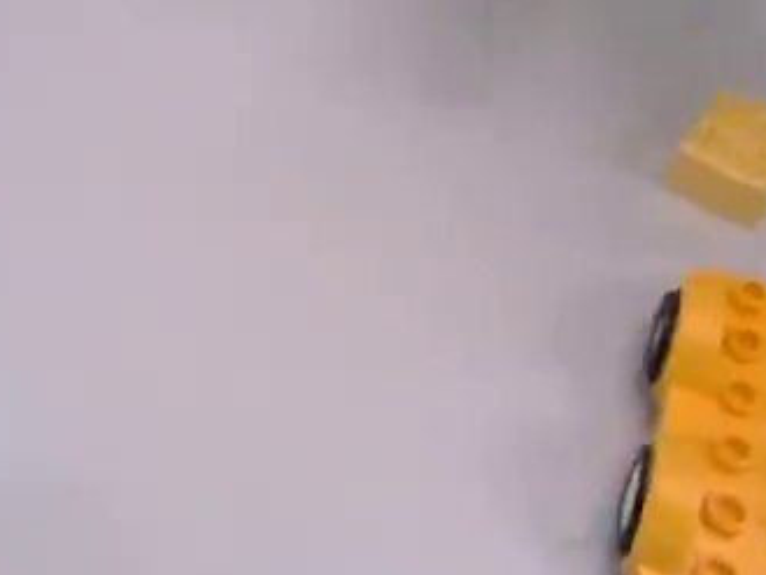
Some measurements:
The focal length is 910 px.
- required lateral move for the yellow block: Right
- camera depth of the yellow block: 28.9 cm
